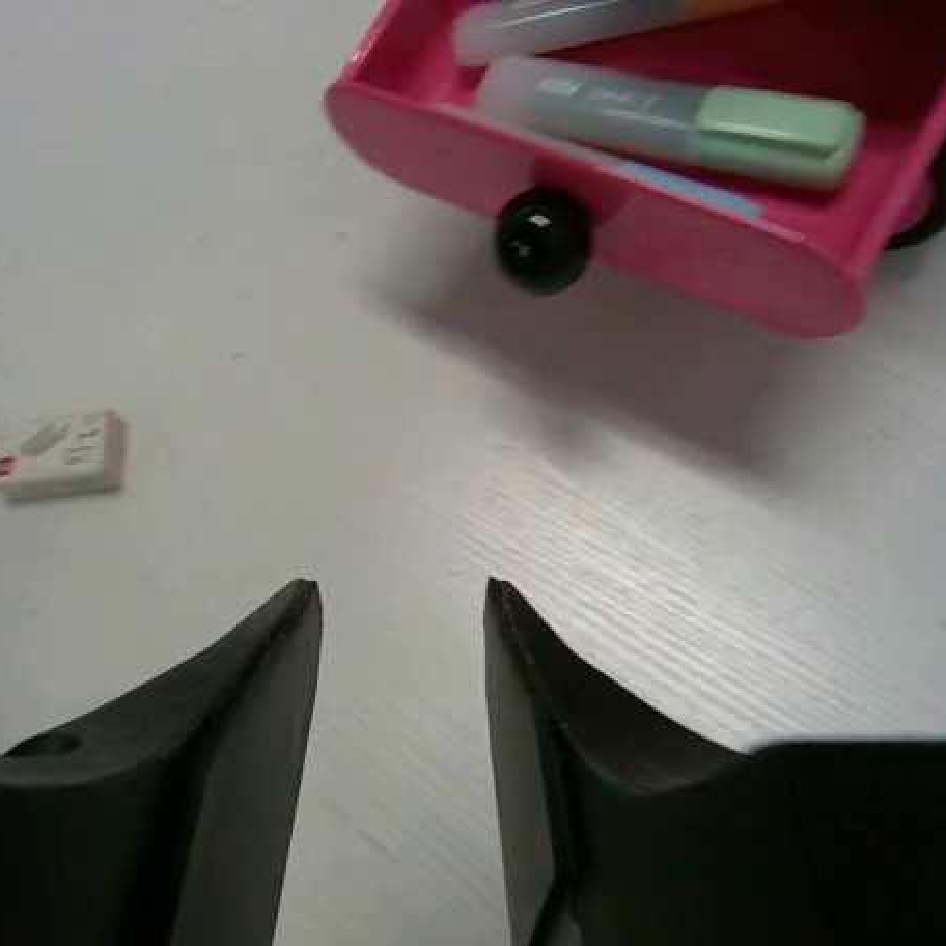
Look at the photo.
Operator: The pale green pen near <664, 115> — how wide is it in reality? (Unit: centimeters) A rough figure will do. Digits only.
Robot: 2
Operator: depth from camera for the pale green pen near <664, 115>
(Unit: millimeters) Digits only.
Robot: 245
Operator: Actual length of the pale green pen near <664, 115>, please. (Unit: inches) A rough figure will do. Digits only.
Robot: 5
